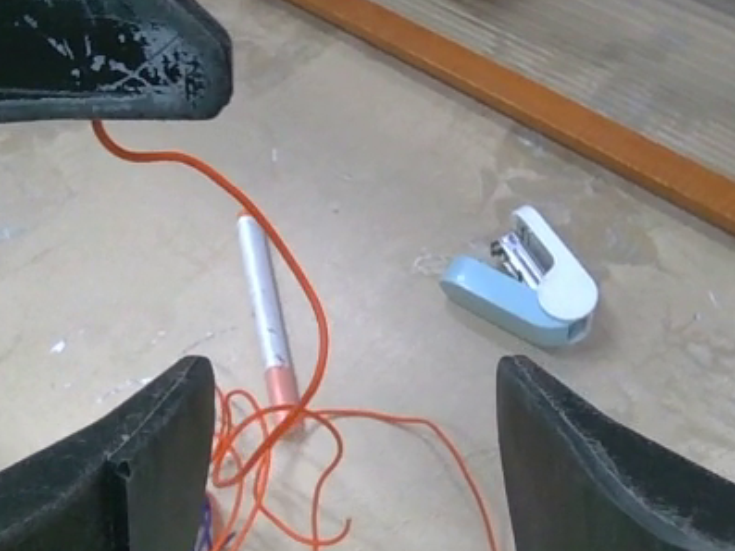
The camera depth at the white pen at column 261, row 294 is 39.2 centimetres.
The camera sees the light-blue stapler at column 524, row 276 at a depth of 36.5 centimetres.
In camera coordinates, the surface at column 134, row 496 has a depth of 9.6 centimetres.
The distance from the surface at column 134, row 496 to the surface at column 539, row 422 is 5.5 centimetres.
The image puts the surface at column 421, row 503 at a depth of 34.2 centimetres.
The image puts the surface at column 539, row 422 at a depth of 11.3 centimetres.
